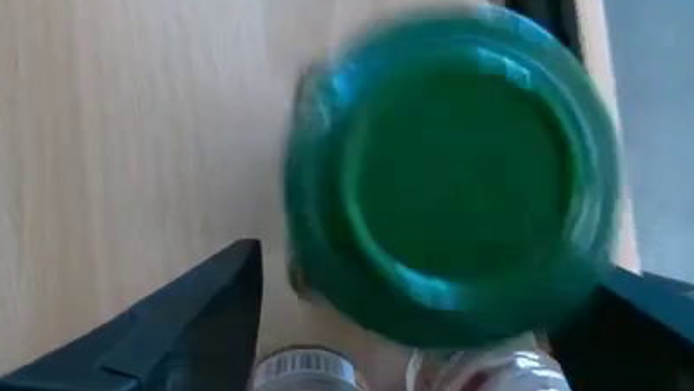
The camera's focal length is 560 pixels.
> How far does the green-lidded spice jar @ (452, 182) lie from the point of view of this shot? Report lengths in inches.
That's 2.7 inches.
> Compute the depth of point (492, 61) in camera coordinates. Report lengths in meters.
I'd estimate 0.067 meters.
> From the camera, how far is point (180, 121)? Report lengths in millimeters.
Roughly 168 millimeters from the viewpoint.
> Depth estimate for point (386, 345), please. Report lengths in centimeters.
Around 17.6 centimeters.
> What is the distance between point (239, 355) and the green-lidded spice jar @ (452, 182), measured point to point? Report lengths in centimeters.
About 4.7 centimeters.
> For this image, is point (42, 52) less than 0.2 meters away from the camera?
yes
